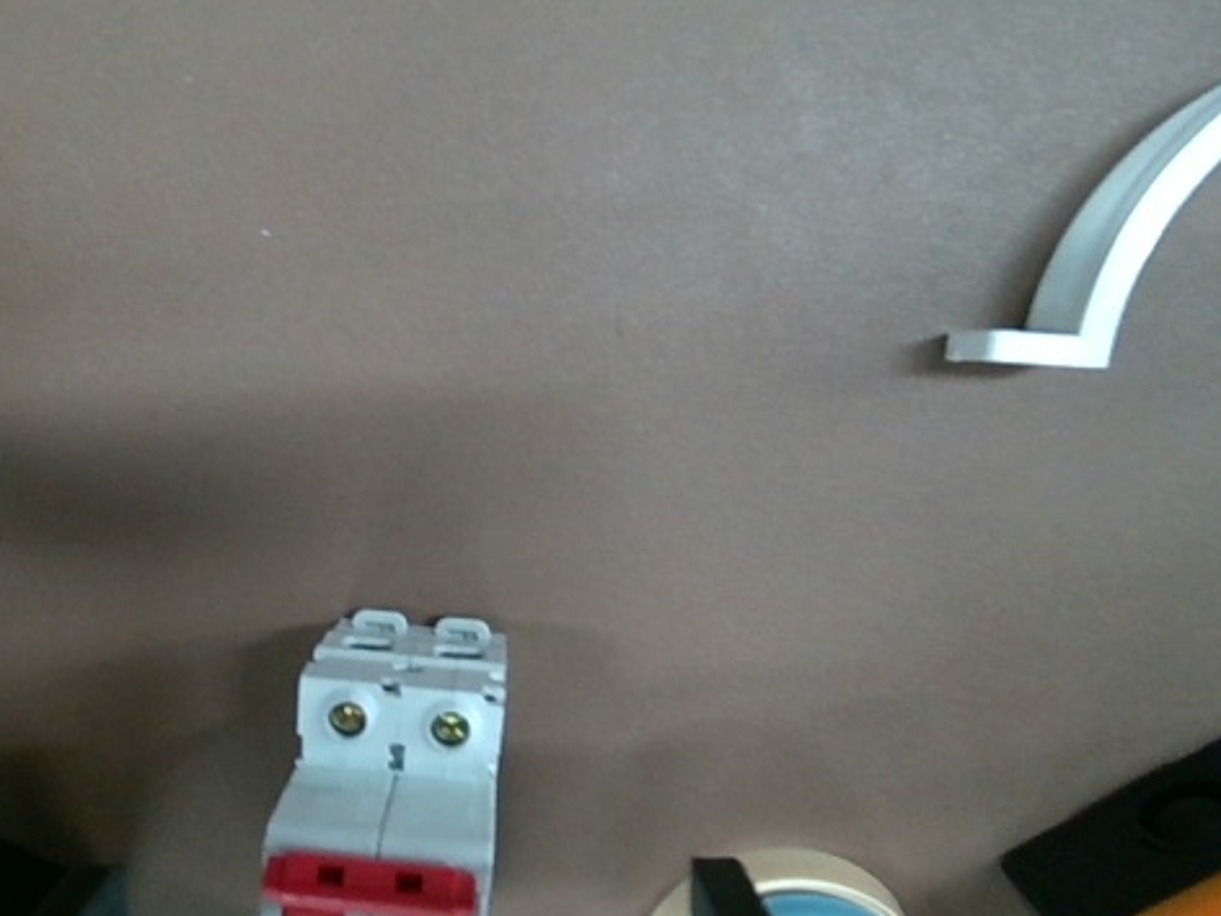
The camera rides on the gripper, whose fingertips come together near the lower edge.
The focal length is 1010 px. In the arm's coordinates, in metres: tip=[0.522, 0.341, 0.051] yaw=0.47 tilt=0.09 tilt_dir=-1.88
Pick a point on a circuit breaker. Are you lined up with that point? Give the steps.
Circuit breaker: at (384, 865)
Going straight down, the gripper lands at: (408, 883)
Offset right in the picture ~ -0.002 m
Offset up in the picture ~ 0.010 m
Picture right, in the arm's axes = (cos(yaw), sin(yaw)) = (cos(0.47), sin(0.47)) = (0.892, 0.453)
Picture up, in the arm's axes = (-sin(yaw), cos(yaw)) = (-0.453, 0.892)
Move = offset right * picture right + offset up * picture up = -0.002 * (0.892, 0.453) + 0.010 * (-0.453, 0.892) = (-0.006, 0.008) m
Target = tip + move = (0.522, 0.341) + (-0.006, 0.008) = (0.516, 0.349) m
Distance to move = sqrt((-0.006)**2 + 0.008**2) = 0.010 m
Lined up (within 0.02 m)? 0.010 < 0.02, so yes
